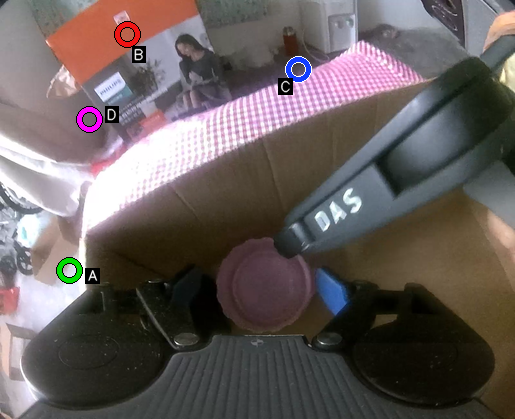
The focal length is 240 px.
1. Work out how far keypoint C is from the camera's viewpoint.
112.3 cm
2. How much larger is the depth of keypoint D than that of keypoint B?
49.2 cm
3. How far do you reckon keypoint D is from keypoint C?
115.8 cm
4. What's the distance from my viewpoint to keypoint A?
84.3 cm
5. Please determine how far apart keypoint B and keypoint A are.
100.1 cm
